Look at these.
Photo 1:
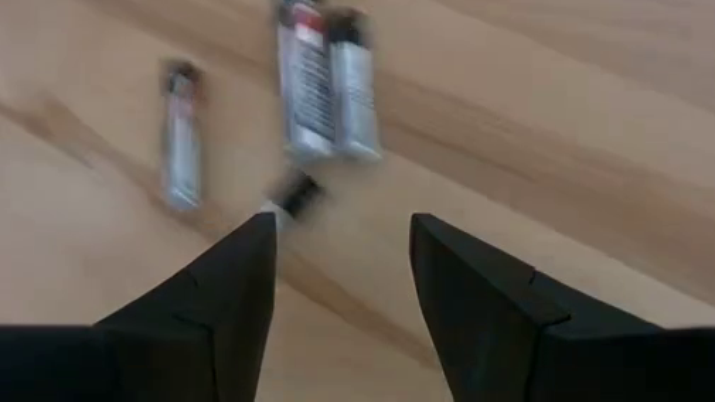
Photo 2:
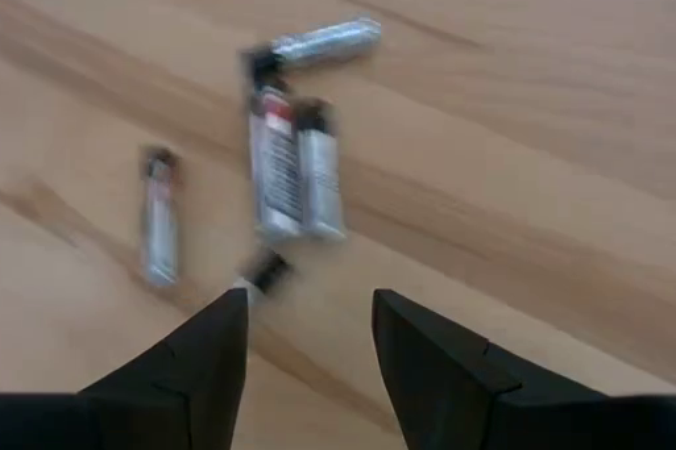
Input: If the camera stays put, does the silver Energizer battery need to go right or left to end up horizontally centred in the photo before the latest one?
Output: Right
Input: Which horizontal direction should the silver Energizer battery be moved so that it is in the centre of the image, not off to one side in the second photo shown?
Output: Right
